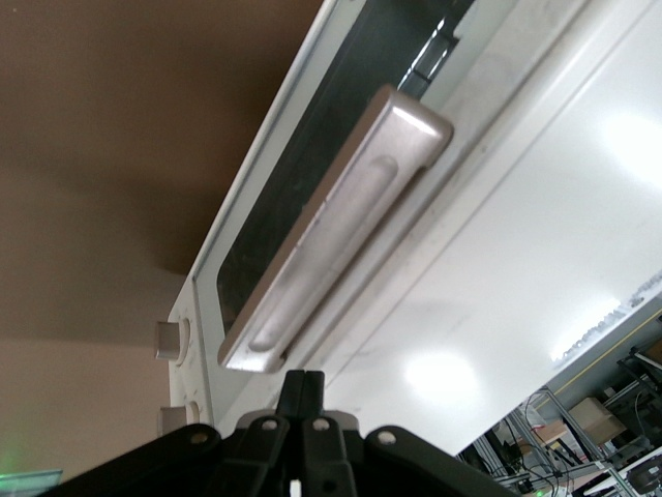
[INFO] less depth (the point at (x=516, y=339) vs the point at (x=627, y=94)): the point at (x=627, y=94)
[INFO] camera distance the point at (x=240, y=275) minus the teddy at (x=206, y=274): no teddy in view
